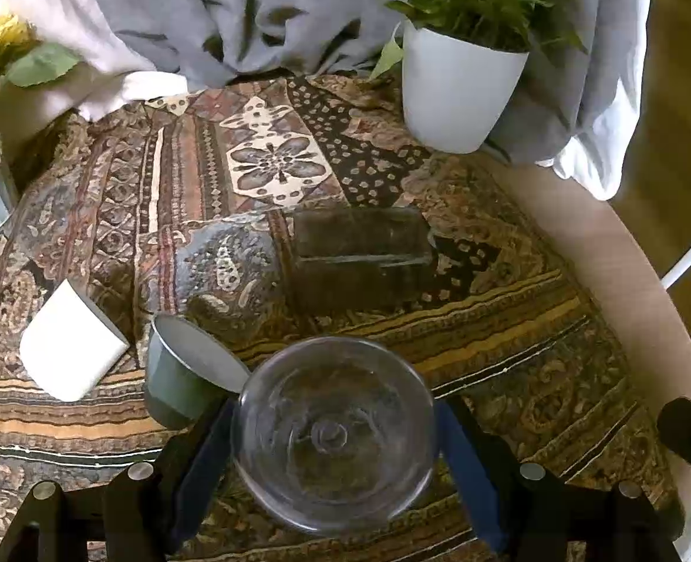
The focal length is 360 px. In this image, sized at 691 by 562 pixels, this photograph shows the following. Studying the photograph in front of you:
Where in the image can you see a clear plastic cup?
[334,434]

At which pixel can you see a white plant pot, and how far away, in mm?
(458, 91), 328 mm

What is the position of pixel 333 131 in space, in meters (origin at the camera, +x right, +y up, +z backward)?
(-0.014, 0.182, -0.412)

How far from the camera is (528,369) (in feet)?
0.803

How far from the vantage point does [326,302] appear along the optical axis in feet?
0.876

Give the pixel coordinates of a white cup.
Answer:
(67,346)

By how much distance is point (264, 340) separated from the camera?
0.794ft

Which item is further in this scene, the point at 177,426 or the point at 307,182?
the point at 307,182

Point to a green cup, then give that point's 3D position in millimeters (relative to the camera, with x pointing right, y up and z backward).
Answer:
[182, 379], at (-84, -50, -167)

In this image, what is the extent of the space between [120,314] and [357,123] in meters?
0.340

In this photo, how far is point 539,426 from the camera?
218 millimetres

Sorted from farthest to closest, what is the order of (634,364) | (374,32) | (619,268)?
(374,32)
(619,268)
(634,364)

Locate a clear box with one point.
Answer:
[361,255]

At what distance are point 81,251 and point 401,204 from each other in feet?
1.045

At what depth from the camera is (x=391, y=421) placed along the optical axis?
100 mm

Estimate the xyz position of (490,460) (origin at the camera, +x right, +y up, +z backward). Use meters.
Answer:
(0.036, -0.043, -0.075)

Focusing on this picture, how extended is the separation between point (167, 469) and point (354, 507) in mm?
53

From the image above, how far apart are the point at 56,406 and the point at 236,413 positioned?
0.215m

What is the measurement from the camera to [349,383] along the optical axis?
0.345 feet

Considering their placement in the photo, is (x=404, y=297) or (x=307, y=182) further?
(x=307, y=182)

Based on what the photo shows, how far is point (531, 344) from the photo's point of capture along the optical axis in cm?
25.8

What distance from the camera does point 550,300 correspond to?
28.5 centimetres
